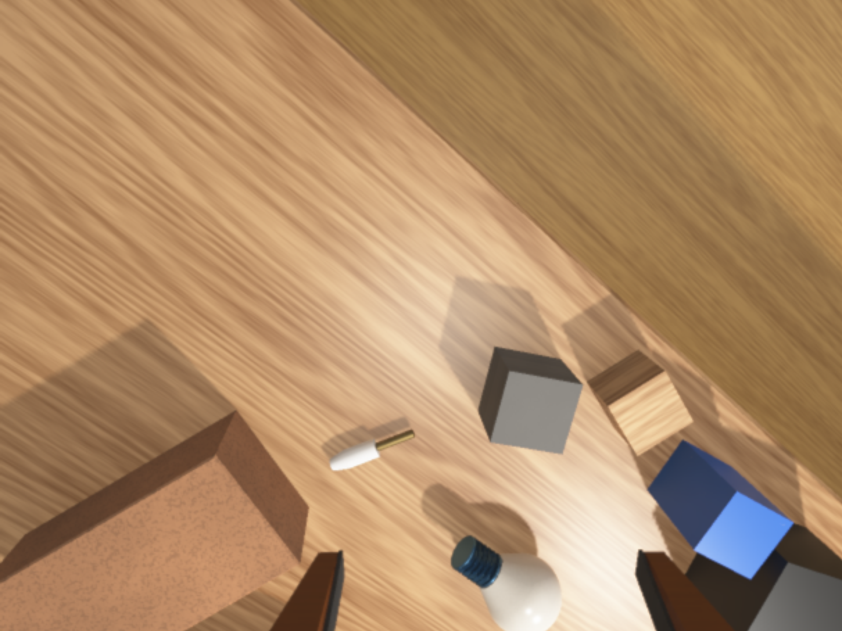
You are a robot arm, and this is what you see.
How much left-right adjustment before the fingers are lined up with the cube at (x=529, y=401)? Measure in centimeters.
right 2.6

left/right + up/down from the gripper's centerline to the bulb
Measure in centimeters.
right 2.1 and down 12.6

Horizontal and vertical move so the jaws point at the spot at pixel (x=318, y=103)? Measure in centimeters.
left 5.7 and up 7.4

Robot, is the plug under 20 cm from your finger tips?
Yes

tcp to the spot at pixel (x=50, y=480) along the approach axis, how far
Measure in centimeters. Number only.
13.3

